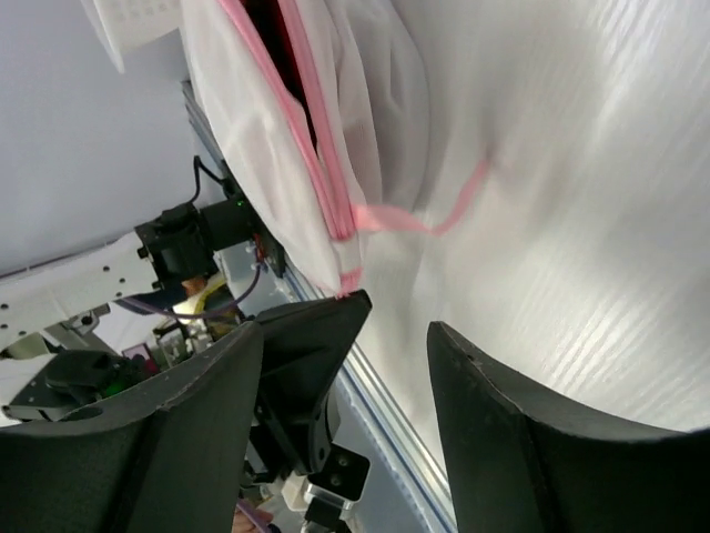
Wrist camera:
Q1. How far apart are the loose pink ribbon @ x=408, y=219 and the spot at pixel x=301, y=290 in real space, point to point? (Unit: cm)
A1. I get 29.9 centimeters.

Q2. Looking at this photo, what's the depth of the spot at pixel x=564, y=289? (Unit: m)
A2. About 0.172 meters.

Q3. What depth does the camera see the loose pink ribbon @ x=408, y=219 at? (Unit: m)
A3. 0.255 meters, roughly.

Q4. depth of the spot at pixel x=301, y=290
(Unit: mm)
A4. 532 millimeters, roughly.

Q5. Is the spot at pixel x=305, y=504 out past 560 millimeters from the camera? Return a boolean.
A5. false

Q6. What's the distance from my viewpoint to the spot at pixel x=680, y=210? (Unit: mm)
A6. Roughly 123 millimeters.

